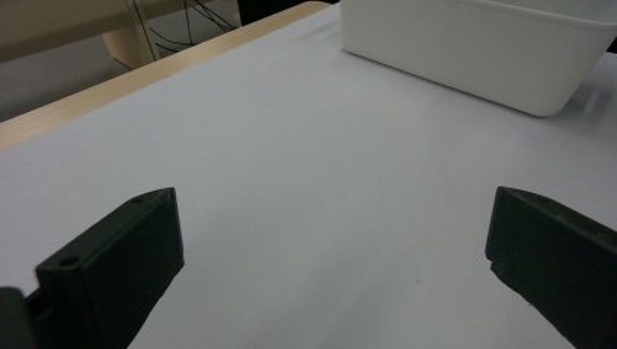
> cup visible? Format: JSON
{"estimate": false}
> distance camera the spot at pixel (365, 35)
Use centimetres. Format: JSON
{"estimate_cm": 38.1}
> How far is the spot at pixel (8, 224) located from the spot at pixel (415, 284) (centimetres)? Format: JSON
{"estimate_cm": 28.6}
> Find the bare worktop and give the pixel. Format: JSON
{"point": [306, 167]}
